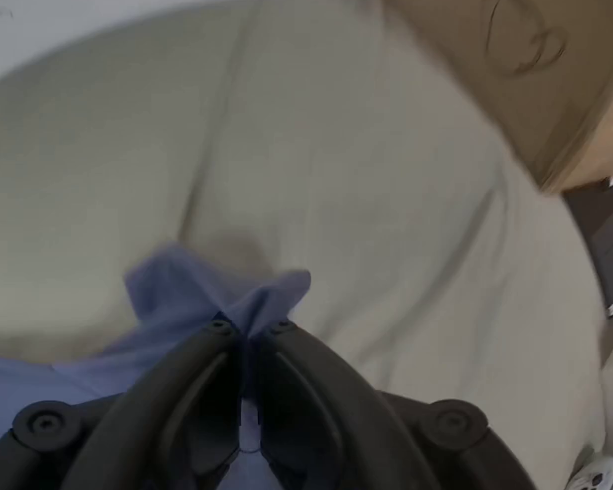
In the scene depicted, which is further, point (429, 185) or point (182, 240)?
point (429, 185)

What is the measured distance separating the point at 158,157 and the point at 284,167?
0.420ft

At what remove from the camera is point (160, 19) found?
1.310 ft

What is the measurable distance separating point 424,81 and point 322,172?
22.0 cm

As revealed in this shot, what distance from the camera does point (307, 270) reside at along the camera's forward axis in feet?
0.687

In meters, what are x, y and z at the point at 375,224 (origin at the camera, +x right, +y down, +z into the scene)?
(0.056, -0.015, 0.228)

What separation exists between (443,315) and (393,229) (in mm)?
79

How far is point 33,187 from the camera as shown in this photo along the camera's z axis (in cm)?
21.8

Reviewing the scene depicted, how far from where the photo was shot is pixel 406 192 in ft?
0.794

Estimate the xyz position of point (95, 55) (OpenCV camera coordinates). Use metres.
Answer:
(-0.393, -0.356, 0.344)

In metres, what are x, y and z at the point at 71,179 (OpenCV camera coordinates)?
(-0.252, -0.063, 0.226)

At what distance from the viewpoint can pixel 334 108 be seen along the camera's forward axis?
0.281m

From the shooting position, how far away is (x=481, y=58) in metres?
0.288

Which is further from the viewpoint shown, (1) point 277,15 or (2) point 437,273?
(1) point 277,15

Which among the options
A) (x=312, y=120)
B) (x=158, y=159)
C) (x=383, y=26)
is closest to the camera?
(x=158, y=159)

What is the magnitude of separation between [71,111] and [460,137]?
51.4 cm

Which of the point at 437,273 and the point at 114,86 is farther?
the point at 114,86

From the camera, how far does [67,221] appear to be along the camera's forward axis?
206 millimetres

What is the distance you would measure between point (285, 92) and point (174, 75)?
163mm

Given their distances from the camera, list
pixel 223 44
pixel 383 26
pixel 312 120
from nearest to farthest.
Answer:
pixel 312 120 < pixel 223 44 < pixel 383 26

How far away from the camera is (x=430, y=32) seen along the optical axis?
0.363 m

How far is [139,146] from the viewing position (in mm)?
248

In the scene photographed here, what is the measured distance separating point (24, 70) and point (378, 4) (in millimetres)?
877
